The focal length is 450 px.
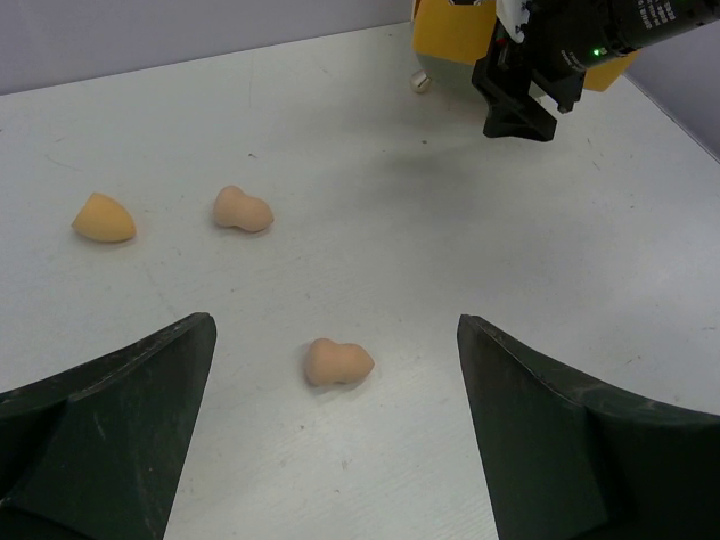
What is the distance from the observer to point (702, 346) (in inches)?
18.40

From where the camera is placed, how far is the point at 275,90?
54.5 centimetres

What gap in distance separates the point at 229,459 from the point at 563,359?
1.039 feet

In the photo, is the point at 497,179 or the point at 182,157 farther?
the point at 497,179

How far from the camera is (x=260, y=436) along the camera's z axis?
352mm

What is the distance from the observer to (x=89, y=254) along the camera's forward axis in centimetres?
40.1

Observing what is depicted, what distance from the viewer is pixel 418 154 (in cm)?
53.4

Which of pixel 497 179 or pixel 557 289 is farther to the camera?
pixel 497 179

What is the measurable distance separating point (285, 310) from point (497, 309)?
0.685 feet

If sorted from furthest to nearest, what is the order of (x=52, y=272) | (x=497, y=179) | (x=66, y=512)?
(x=497, y=179), (x=52, y=272), (x=66, y=512)

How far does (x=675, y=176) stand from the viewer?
595mm

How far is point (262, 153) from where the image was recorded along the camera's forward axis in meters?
0.494

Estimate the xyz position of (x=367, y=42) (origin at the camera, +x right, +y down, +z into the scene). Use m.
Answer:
(0.010, -0.316, 0.622)

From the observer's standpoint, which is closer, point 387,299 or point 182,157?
point 387,299

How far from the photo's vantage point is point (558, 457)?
0.257 feet

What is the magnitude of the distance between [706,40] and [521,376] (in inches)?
31.39

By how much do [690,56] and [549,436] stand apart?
2.677 feet

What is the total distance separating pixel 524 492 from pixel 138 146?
49.6cm

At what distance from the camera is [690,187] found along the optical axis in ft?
1.934

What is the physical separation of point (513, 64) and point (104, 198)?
364 millimetres

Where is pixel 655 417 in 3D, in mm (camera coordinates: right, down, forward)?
(43, 21, 64)

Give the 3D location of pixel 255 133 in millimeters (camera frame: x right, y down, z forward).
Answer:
(-118, -154, 506)

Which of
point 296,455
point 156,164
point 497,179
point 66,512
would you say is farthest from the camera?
point 497,179
